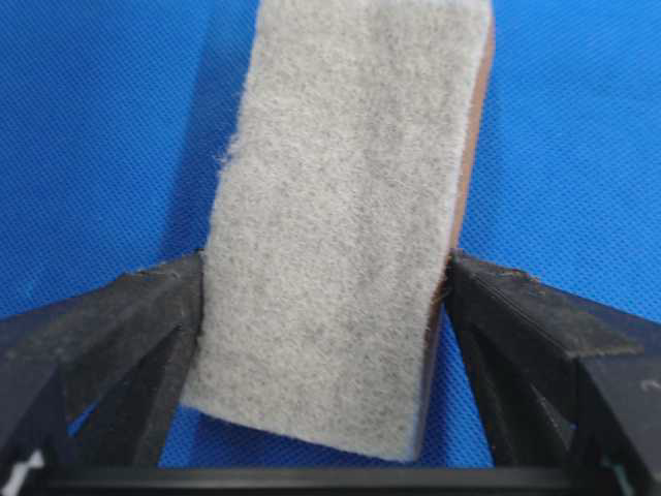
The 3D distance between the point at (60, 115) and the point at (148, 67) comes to 2.9cm.
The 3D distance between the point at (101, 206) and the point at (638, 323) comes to 13.9cm.
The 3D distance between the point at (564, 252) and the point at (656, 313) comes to 2.6cm.
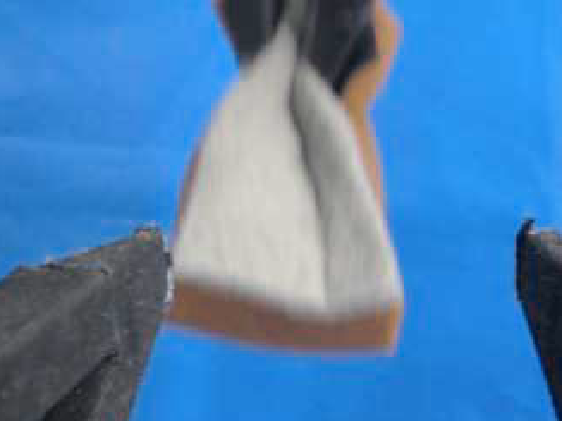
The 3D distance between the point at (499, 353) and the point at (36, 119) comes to 18.0cm.
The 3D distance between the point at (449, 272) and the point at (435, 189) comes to 3.3cm.
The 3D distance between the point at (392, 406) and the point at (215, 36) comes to 15.9cm.
